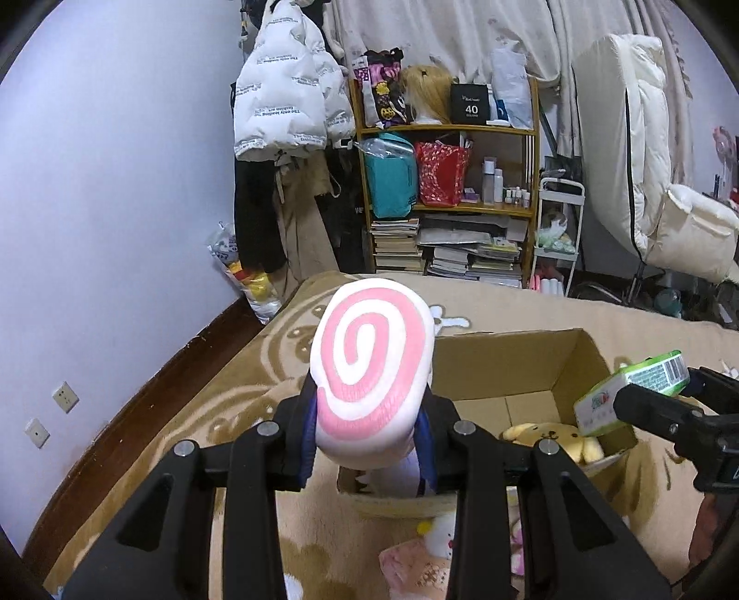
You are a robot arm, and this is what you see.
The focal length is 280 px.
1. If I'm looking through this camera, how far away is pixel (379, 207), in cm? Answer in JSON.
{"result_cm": 106.7}
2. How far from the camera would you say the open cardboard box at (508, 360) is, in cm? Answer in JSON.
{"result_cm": 26.7}
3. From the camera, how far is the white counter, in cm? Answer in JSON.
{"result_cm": null}
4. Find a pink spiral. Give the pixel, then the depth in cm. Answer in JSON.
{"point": [369, 374], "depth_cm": 9.9}
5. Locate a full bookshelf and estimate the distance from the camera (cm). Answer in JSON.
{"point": [446, 208], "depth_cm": 102.8}
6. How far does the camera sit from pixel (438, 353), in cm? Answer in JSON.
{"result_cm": 26.7}
